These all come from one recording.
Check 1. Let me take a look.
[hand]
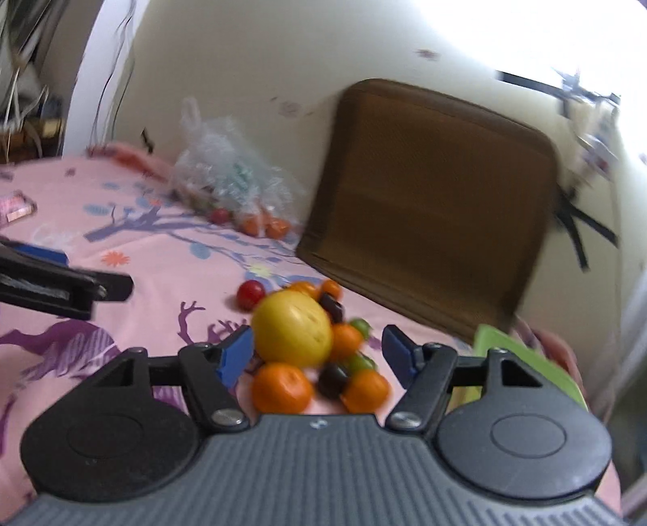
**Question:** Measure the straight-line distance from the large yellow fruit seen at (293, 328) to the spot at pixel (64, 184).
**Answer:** 0.47 meters

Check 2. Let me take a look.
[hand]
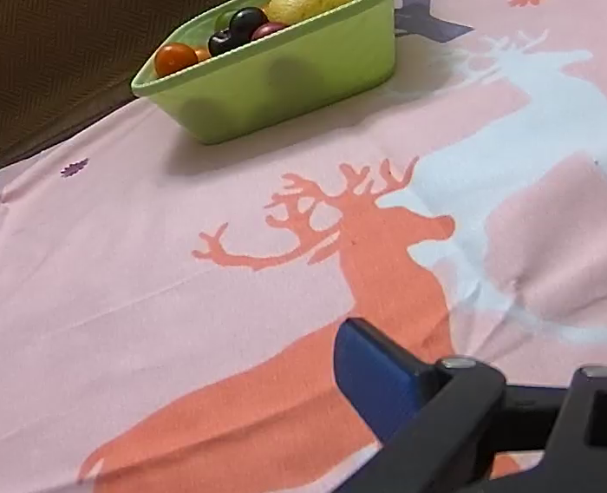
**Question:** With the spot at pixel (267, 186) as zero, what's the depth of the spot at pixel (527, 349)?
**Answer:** -0.13 meters

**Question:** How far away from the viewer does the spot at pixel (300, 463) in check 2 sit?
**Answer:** 0.19 meters

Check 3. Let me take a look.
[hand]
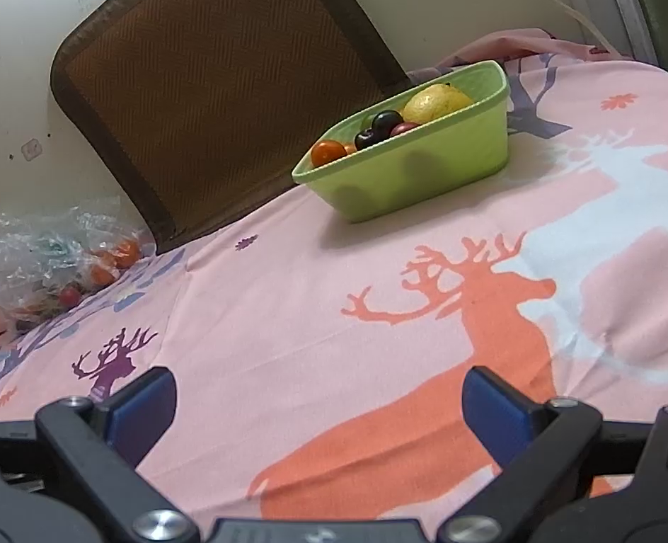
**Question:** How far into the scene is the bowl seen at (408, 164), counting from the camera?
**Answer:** 0.35 meters

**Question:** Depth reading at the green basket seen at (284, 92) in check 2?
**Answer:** 0.36 meters

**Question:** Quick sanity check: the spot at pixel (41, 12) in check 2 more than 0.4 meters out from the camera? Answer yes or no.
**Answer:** yes

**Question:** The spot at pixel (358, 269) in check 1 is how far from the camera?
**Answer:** 0.44 meters

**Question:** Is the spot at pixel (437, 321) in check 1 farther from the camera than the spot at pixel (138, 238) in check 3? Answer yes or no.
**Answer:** no

